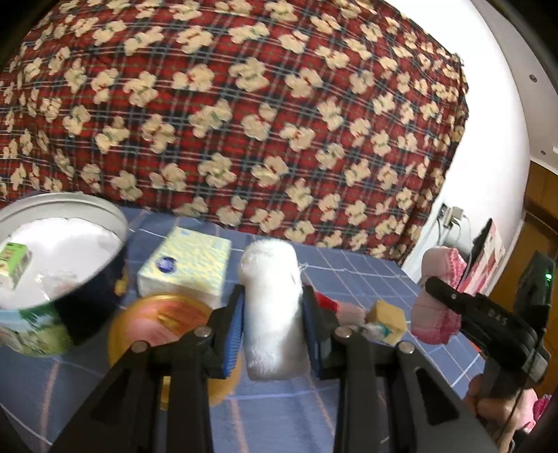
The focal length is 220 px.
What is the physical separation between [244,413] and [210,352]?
13.8cm

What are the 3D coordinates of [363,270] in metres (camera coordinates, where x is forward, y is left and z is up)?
(0.543, -0.249, -0.089)

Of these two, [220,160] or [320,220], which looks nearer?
[220,160]

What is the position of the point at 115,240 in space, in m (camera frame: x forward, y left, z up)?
(0.271, 0.250, -0.004)

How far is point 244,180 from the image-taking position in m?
0.439

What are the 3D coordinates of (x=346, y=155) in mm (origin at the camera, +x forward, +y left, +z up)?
(477, -181, 206)

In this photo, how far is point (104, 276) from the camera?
154mm

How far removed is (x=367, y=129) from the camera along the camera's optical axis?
1.476 ft

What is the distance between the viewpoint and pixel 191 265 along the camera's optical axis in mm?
234

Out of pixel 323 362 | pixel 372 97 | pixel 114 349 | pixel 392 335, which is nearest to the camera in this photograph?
pixel 323 362

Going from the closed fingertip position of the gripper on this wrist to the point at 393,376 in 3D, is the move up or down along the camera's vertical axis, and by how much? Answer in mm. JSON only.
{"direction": "down", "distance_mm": 17}

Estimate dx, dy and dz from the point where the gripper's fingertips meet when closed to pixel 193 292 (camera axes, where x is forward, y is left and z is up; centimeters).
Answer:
(7.6, 8.3, -2.1)

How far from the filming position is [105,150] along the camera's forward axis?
305mm

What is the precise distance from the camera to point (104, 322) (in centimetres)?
16.2

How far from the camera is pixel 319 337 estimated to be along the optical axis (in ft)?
0.248

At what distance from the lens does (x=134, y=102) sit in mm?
276

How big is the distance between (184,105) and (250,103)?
126 millimetres

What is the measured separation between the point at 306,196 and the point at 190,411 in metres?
0.504

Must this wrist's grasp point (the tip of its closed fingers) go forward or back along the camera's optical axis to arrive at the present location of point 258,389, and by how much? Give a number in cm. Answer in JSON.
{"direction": "forward", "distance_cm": 4.3}

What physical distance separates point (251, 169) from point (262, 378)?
0.405 metres

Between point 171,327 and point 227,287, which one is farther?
point 227,287

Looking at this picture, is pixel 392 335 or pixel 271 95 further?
pixel 271 95

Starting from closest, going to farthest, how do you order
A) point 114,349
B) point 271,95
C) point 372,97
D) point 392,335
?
point 114,349 → point 392,335 → point 271,95 → point 372,97

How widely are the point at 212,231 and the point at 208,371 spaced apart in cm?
38.7

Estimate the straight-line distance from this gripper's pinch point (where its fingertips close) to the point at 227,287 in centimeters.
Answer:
19.4

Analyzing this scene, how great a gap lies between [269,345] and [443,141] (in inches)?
32.68

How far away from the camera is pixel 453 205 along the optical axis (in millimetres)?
712
